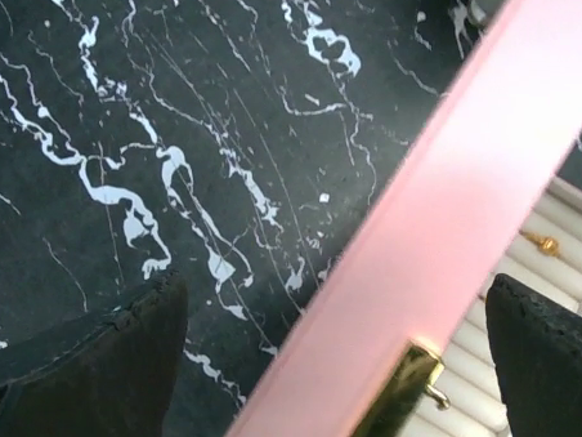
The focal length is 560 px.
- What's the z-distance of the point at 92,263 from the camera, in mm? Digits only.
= 370
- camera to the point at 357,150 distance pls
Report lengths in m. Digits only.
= 0.359
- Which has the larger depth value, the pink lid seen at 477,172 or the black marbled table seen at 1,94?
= black marbled table
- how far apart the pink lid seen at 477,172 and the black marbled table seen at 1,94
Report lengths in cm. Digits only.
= 36.2
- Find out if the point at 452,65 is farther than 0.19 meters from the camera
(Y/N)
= Y
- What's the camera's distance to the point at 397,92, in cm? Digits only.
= 35.9
